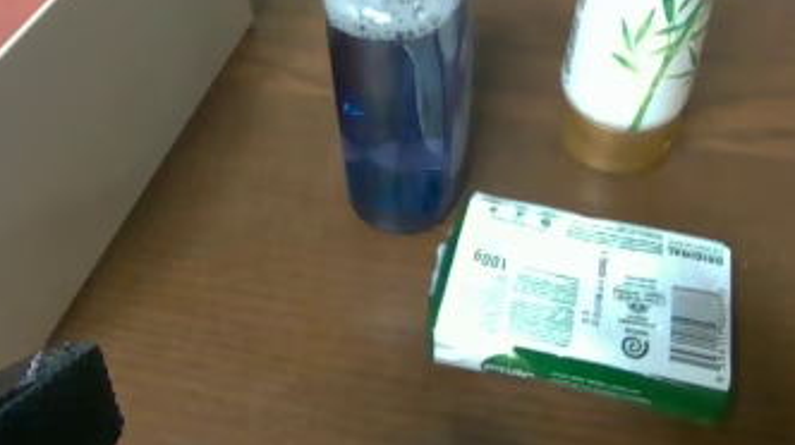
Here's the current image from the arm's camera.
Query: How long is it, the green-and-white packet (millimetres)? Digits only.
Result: 90
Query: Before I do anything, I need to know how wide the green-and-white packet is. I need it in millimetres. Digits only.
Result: 54
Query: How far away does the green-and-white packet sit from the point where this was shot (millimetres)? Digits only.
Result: 233
